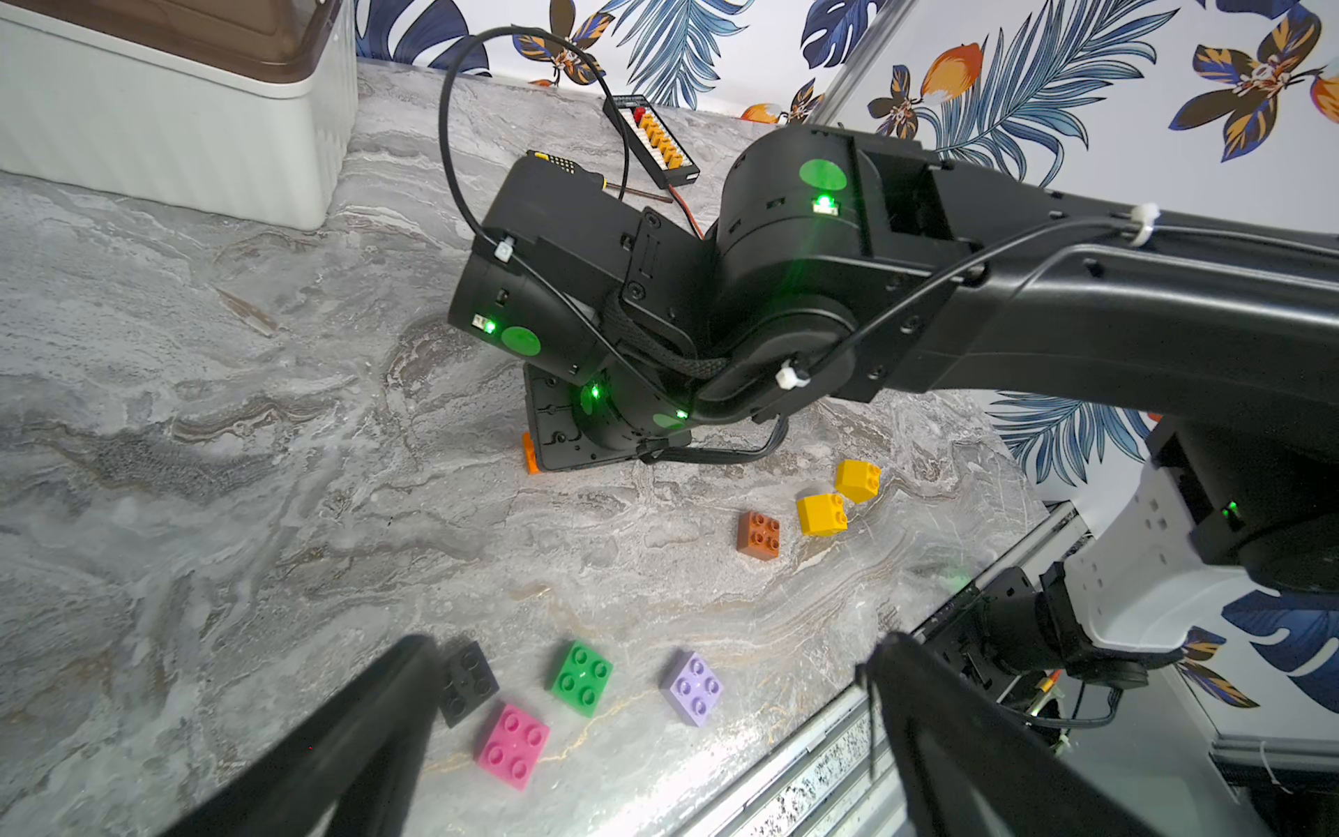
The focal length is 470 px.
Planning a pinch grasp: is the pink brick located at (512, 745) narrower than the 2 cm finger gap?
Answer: No
